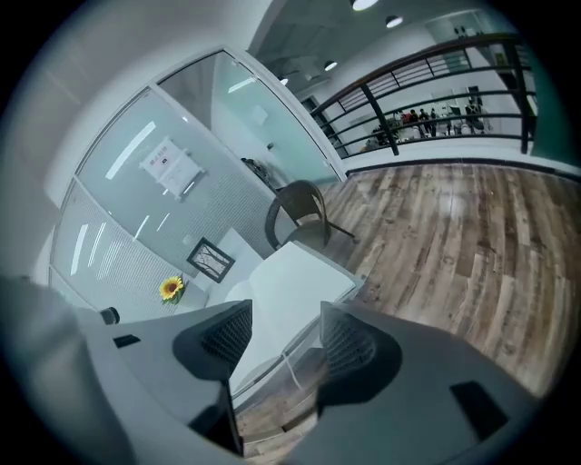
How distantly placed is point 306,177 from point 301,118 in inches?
38.46

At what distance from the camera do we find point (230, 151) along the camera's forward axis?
3.475 feet

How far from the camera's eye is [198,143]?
0.932 metres

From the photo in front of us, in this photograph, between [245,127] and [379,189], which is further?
[245,127]

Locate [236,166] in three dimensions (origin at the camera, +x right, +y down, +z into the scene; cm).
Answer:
(-47.4, -62.4, 114.2)

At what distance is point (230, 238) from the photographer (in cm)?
78.4

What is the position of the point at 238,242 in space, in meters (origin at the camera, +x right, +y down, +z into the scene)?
(-0.234, 0.036, 0.622)

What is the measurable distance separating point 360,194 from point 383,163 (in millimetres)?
478

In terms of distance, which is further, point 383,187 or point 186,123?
point 383,187

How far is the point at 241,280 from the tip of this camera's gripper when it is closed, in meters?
0.306

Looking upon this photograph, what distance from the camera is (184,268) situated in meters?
1.052

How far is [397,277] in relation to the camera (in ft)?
2.277

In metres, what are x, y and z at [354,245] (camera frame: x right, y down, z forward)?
(0.541, 0.092, 1.049)

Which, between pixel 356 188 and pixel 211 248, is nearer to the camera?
pixel 211 248

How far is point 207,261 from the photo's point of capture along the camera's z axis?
469mm

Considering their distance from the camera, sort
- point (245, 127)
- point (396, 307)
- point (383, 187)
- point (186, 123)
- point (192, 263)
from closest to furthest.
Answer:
point (192, 263) → point (396, 307) → point (186, 123) → point (383, 187) → point (245, 127)

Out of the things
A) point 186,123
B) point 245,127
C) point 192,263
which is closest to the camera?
point 192,263

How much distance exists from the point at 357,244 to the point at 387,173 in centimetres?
95.5

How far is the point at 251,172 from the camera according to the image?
46.85 inches

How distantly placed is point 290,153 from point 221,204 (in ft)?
4.598

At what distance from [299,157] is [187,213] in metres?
1.660

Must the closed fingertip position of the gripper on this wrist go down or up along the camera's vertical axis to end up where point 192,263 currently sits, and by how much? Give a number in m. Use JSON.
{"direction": "down", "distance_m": 0.058}

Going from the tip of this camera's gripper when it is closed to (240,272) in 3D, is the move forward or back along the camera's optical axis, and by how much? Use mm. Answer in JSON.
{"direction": "forward", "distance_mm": 306}

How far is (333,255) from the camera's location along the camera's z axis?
1134 millimetres

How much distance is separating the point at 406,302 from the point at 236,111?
292.0cm

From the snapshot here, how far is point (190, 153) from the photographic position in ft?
3.017

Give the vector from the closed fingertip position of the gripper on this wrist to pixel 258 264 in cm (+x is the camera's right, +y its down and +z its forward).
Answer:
(-7.4, 2.9, 25.5)
